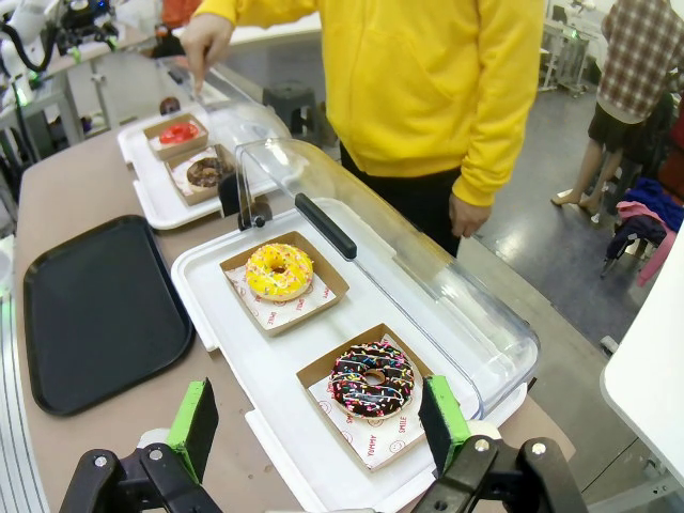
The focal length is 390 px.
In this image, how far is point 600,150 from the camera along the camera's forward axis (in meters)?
1.755

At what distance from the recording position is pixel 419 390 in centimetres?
42.9

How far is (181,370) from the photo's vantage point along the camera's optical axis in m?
0.449

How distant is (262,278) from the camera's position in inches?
20.26

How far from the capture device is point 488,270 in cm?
170.7

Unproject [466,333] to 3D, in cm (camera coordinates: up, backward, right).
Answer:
(-6.3, -33.7, 11.3)

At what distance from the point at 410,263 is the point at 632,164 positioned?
2.114 m

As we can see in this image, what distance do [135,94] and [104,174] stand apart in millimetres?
2711

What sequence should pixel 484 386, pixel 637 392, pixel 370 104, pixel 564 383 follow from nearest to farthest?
1. pixel 484 386
2. pixel 637 392
3. pixel 370 104
4. pixel 564 383

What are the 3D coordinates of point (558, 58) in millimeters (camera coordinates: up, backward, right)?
(2335, -3472, 2446)

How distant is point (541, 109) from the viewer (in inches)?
125.06

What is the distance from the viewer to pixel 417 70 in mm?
519

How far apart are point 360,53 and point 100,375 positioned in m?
0.606

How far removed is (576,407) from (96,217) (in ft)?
5.310

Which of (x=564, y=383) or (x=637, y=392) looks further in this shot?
(x=564, y=383)

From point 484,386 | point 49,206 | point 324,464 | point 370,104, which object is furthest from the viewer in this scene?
point 49,206

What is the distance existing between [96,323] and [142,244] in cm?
16.7

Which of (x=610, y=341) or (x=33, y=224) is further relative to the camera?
(x=610, y=341)

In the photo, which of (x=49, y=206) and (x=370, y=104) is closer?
(x=370, y=104)

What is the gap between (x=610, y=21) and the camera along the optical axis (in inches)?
49.22

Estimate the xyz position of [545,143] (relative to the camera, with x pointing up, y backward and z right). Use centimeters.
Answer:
(94.7, -265.6, 159.5)

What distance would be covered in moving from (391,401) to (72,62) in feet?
7.578

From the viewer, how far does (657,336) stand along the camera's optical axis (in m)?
0.502
